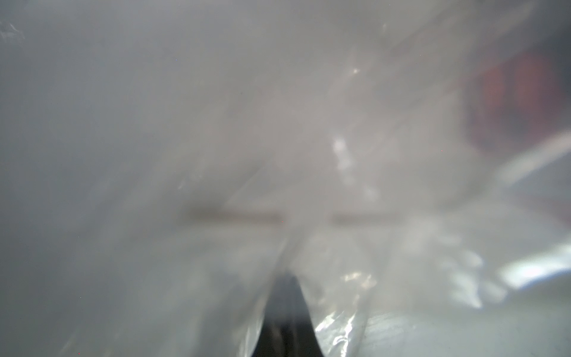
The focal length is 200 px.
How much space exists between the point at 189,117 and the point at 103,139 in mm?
58

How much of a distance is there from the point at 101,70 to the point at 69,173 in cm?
7.2

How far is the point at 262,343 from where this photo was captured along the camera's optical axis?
6.2cm

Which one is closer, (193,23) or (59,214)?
(59,214)

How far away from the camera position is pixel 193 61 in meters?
0.15

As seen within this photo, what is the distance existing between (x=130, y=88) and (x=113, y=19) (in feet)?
0.18

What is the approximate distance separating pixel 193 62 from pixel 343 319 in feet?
0.68

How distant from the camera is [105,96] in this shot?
0.14 meters

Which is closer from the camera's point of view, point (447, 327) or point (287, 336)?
point (287, 336)

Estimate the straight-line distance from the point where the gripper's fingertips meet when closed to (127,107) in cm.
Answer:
15.5

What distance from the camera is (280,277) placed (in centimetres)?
13.7

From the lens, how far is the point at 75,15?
149mm

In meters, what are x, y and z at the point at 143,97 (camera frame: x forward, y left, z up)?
(0.146, 0.102, 0.053)

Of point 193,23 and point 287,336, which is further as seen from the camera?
point 193,23

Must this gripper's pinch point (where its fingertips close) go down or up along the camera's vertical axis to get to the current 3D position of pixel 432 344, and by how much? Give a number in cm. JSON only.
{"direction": "down", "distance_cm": 5.9}

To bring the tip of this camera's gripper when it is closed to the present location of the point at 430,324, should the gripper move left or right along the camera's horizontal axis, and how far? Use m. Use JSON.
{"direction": "right", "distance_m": 0.103}

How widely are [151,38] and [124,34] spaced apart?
2.0 cm

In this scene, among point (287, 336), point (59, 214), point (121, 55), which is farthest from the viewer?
point (121, 55)

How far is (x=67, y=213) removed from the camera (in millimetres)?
129

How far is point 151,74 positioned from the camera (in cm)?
14.9

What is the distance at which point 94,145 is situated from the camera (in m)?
0.14

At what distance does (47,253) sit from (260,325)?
0.14 metres

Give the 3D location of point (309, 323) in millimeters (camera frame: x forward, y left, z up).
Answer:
(68, -9, -48)

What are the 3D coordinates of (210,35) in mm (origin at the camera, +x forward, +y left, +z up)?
(158, 59, 103)

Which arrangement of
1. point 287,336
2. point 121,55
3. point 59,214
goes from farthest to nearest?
1. point 121,55
2. point 59,214
3. point 287,336

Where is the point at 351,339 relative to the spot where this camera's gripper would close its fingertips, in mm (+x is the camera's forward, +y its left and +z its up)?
(40, -45, -54)

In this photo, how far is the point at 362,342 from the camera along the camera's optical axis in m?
0.14
